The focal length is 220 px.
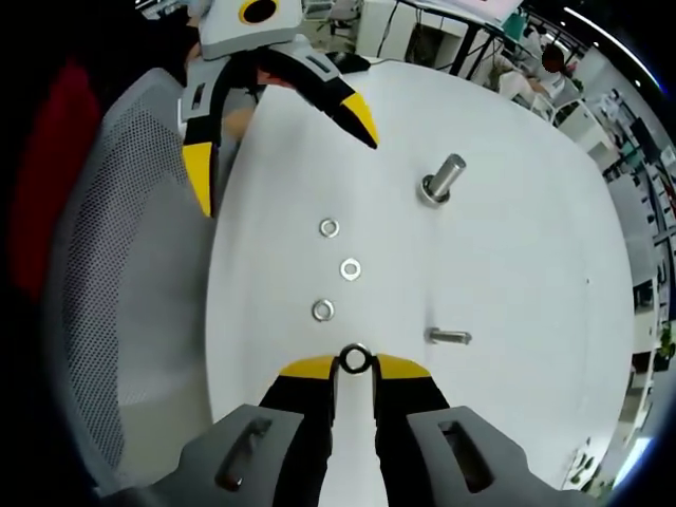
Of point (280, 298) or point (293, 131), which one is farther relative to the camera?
point (293, 131)

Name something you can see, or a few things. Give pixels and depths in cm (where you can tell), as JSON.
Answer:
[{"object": "small washer", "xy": [357, 361]}, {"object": "thin small bolt", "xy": [450, 337], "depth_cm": 15.3}, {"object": "large bolt", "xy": [444, 177], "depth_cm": 18.9}]

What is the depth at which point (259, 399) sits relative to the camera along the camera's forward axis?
165mm

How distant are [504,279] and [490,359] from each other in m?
0.09

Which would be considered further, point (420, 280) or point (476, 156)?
point (476, 156)

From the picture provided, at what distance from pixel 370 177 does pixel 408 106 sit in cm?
17.3

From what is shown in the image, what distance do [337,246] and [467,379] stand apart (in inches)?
7.59

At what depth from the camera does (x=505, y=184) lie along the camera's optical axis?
0.845 feet

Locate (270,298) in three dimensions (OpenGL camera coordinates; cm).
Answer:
(-6.8, -3.6, -19.2)

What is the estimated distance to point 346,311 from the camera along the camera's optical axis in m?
0.20

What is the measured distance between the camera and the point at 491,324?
7.88 inches

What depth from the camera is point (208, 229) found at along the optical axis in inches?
8.62

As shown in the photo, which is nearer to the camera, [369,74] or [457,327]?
[457,327]

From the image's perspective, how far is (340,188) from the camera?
8.98 inches

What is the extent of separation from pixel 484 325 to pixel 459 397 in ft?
0.27

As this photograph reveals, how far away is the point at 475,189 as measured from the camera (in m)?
0.25

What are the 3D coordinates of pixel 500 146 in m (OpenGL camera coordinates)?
(0.266, 0.194, -0.284)

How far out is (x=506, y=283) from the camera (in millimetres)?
215
